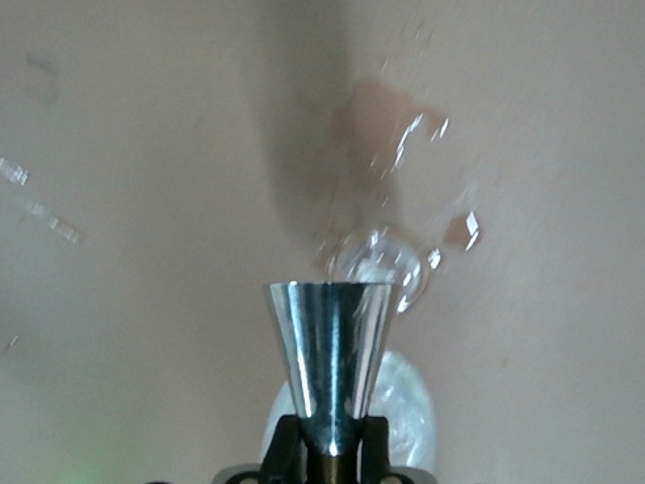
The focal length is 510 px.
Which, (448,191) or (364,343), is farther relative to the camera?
(448,191)

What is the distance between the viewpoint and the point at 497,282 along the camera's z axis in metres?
0.337

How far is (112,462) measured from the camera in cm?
52.6

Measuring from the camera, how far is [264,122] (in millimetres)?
317

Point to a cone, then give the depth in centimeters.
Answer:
(330, 347), 13.6 centimeters

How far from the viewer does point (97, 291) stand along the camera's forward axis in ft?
1.348

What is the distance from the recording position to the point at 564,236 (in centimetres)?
31.1

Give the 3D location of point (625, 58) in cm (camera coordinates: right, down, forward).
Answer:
(15.8, -9.6, 25.8)

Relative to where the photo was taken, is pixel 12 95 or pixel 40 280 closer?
pixel 12 95

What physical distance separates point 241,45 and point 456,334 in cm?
23.8

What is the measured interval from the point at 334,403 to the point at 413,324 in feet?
0.782

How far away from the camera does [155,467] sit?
516 millimetres

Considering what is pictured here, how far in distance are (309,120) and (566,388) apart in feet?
0.898

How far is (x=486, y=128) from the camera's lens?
290 millimetres

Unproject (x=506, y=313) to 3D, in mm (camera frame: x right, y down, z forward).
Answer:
(130, 50, 347)

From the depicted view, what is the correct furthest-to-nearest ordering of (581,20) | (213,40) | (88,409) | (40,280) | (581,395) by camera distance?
(88,409) > (40,280) > (581,395) > (213,40) > (581,20)

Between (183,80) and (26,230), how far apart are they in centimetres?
18.0

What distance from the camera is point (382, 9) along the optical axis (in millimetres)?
273
